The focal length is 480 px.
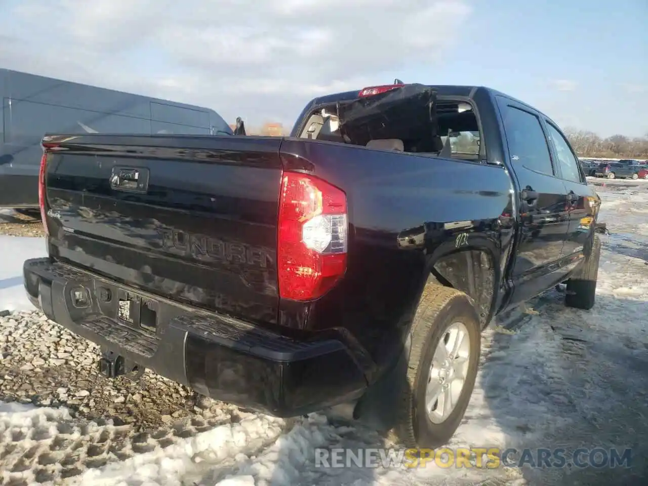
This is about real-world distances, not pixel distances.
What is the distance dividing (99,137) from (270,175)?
3.81ft

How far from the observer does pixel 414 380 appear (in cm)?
223

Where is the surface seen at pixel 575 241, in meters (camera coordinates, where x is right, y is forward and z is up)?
(2.34, 4.47, 0.02)

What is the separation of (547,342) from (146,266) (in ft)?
11.4

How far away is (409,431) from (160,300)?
1.33 metres

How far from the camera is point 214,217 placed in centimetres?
192

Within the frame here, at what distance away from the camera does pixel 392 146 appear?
3.24 meters

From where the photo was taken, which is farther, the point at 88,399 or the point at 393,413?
the point at 88,399

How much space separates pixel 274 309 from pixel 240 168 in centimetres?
55

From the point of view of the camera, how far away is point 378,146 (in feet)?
11.1

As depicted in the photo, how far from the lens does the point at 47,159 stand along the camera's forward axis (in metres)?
2.78

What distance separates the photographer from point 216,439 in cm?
244

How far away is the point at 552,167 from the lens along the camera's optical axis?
13.2 feet

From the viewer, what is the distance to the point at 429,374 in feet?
7.70

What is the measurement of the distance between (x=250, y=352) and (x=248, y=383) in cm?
12

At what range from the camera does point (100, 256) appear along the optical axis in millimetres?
2465

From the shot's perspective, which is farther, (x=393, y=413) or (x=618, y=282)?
(x=618, y=282)

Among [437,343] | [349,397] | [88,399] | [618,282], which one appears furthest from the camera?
[618,282]

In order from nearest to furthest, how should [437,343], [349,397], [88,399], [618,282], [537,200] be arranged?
[349,397], [437,343], [88,399], [537,200], [618,282]

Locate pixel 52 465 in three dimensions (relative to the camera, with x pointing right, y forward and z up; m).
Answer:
(-1.24, 2.20, -1.02)

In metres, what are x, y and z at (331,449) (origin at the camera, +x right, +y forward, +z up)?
(0.04, 2.48, -1.06)

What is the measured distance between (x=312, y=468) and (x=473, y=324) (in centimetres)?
117
